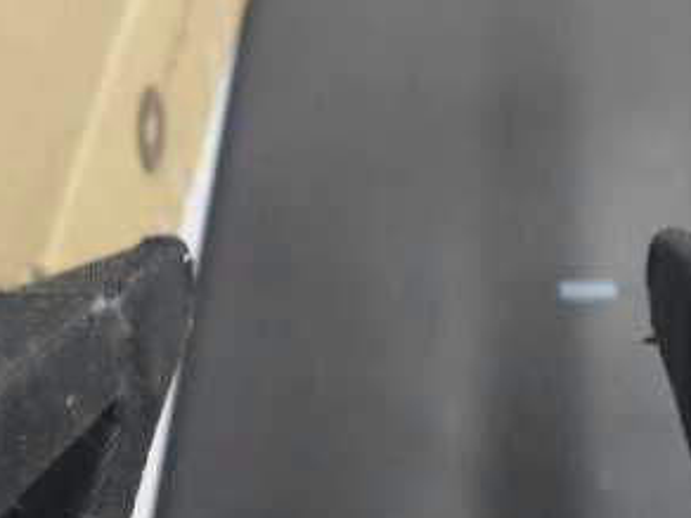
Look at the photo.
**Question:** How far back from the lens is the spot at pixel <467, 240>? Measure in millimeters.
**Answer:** 542 millimeters

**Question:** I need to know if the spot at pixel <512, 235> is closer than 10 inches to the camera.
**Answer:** no

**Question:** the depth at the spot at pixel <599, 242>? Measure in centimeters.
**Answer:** 54 centimeters

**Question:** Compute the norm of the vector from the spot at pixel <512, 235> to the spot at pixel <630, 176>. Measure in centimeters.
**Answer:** 5 centimeters

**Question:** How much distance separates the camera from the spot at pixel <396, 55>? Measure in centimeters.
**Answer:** 61 centimeters

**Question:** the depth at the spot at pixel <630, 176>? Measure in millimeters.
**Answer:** 558 millimeters

